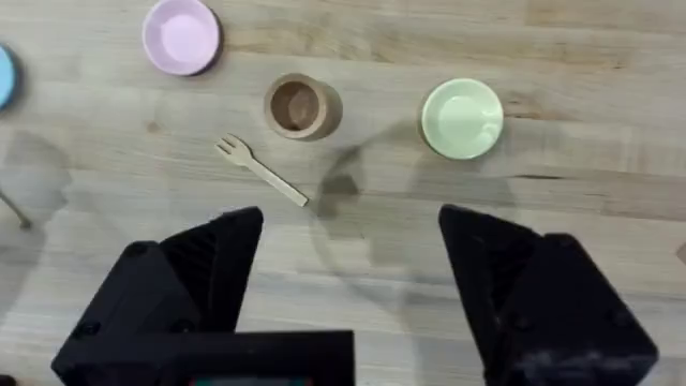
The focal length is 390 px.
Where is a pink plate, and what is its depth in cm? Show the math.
Position in the image: (183, 35)
Opposite edges: (142, 38), (222, 38)
Apparent size = 222 - 142 = 80 px
True size ≈ 8.3 cm
Distance from the camera = focal length × true size / apparent size = 390 × 8.3 / 80 = 40.5 cm
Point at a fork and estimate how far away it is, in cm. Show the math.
Position in the image: (259, 173)
Opposite edges: (222, 138), (297, 205)
Apparent size = √((297 - 222)² + (205 - 138)²) = 101 px
True size ≈ 10.7 cm
Distance from the camera = focal length × true size / apparent size = 390 × 10.7 / 101 = 41.3 cm
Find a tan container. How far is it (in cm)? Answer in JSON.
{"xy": [298, 106], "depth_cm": 39.6}
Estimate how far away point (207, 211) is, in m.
0.423
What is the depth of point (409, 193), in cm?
41.0
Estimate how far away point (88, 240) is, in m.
0.432
